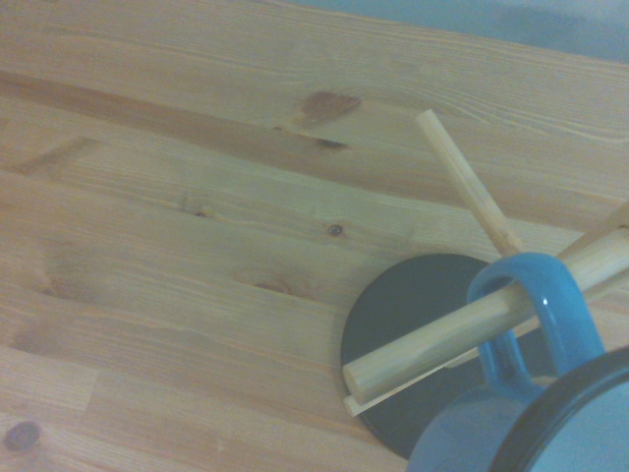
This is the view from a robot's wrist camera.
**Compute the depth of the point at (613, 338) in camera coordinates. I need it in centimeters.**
44.6

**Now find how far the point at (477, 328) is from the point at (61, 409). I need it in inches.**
15.5

